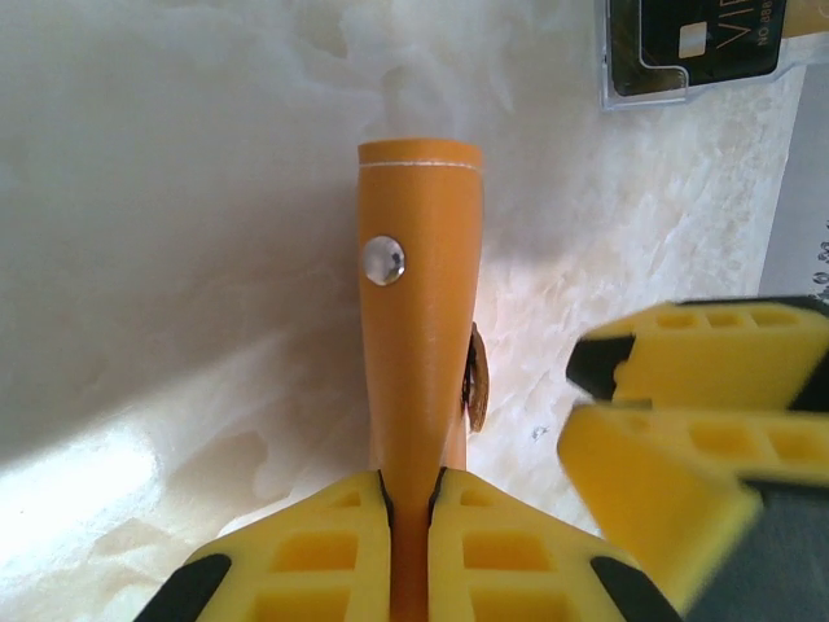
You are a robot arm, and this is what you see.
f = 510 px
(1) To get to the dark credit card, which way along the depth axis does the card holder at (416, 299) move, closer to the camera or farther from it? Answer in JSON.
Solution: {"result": "farther"}
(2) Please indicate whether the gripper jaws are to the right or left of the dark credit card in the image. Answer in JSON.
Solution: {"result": "left"}
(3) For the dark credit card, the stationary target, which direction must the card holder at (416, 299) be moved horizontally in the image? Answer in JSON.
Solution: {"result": "right"}
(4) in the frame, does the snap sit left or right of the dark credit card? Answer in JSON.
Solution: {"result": "left"}
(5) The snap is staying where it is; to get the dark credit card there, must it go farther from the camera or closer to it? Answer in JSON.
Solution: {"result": "closer"}
